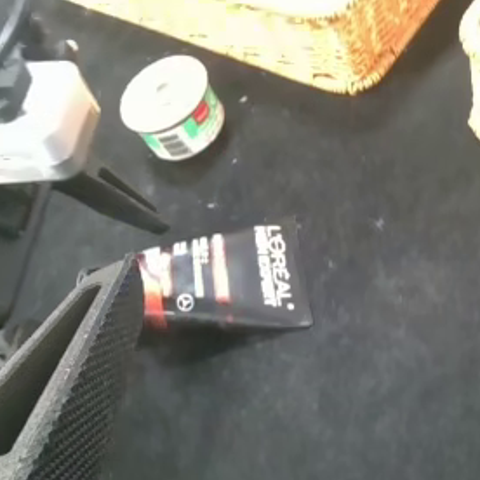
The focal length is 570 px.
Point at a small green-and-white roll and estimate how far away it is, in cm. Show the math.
Position in the image: (174, 108)
Opposite edges: (142, 140), (208, 75)
Span in the image = √((208 - 142)² + (140 - 75)²) = 93 px
Physical span ≈ 6.3 cm
Distance = focal length · physical span / span in the image = 570 · 6.3 / 93 = 38.6 cm
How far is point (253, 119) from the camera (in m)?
0.404
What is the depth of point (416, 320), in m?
0.303
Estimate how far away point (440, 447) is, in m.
0.273
